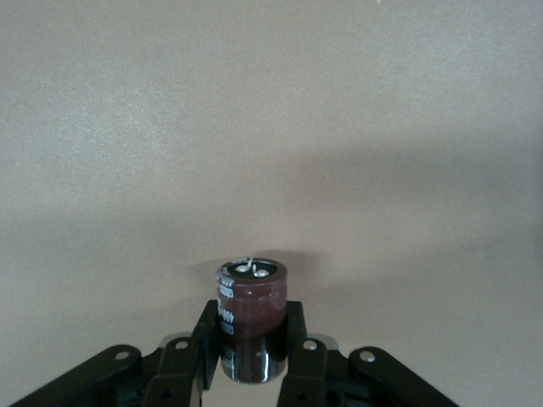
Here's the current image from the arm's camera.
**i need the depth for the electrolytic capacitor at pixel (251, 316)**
About 12.9 centimeters

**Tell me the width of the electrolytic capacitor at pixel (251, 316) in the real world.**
About 2.7 centimeters

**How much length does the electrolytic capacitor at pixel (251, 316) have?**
About 5.1 centimeters

